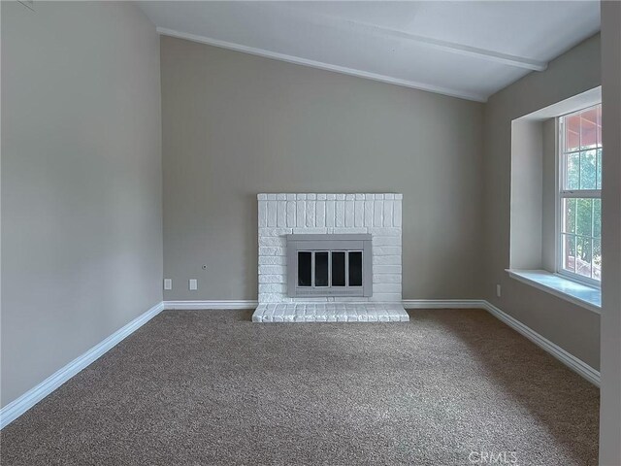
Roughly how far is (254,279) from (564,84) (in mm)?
3309

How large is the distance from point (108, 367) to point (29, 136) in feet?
5.38

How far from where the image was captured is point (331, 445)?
2023 millimetres

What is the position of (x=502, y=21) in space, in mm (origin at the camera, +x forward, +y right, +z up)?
(2752, 1253, 1380)

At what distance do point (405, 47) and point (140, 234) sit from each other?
2.92 metres

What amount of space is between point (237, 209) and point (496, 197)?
2715 millimetres

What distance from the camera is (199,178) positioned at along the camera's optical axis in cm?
456

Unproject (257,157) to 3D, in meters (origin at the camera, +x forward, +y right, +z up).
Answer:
(4.56, -0.57, 0.82)

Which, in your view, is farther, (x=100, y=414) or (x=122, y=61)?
(x=122, y=61)

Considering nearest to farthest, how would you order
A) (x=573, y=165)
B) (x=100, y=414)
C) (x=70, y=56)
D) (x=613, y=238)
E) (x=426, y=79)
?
(x=613, y=238) < (x=100, y=414) < (x=70, y=56) < (x=573, y=165) < (x=426, y=79)

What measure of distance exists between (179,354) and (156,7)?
308cm

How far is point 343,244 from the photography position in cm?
454

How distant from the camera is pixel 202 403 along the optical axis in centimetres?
246

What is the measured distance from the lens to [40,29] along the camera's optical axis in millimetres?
2535

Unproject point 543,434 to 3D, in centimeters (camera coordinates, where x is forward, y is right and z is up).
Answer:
(211, 117, -101)

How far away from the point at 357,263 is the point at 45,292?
2917mm

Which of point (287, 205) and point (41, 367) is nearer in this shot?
point (41, 367)

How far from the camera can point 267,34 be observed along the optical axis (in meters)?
3.95

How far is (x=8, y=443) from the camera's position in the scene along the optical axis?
2.05 m

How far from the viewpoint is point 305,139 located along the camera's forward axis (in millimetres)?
4555

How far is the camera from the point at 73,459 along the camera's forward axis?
192cm

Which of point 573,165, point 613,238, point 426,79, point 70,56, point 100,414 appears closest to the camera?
point 613,238

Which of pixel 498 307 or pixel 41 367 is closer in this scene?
pixel 41 367
